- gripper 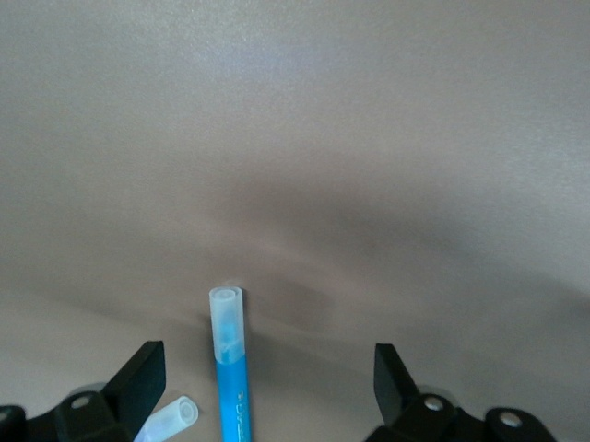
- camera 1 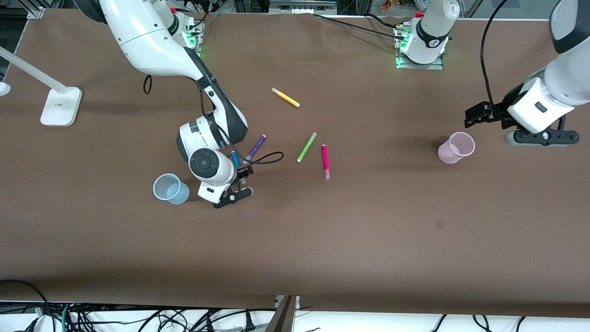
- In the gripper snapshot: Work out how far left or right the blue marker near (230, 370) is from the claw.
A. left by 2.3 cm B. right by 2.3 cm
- A
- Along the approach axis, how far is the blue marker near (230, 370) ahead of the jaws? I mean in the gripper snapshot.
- 1.2 cm
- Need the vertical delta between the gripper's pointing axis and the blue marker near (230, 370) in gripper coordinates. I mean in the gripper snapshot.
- Down by 1.5 cm
